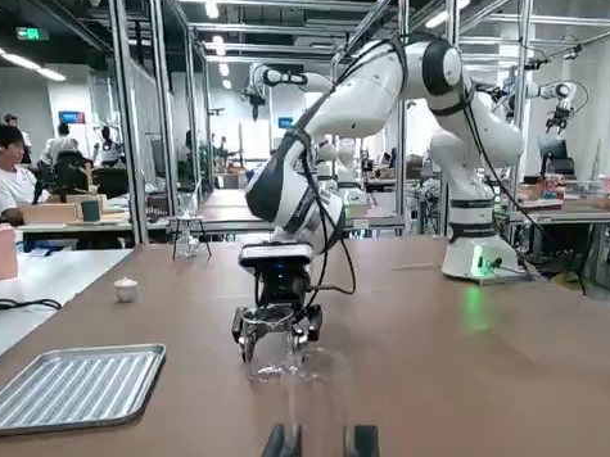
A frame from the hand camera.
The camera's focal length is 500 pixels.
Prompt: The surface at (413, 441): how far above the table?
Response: Its height is 0 cm.

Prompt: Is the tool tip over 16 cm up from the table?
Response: Yep.

